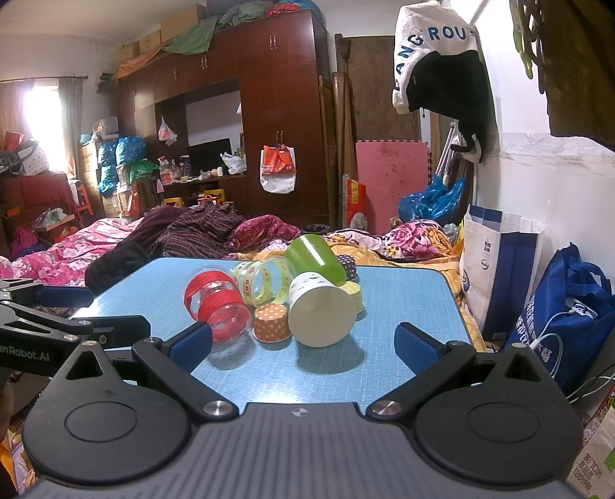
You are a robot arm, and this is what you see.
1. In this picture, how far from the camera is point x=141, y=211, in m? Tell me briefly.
Around 2.59 meters.
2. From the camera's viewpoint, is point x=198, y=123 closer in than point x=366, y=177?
No.
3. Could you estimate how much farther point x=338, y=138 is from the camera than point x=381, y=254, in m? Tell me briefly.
Estimated 1.26 meters.
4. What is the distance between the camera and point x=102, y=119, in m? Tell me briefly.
Estimated at 2.81 meters.
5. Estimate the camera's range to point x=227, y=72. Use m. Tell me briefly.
Around 2.19 meters.
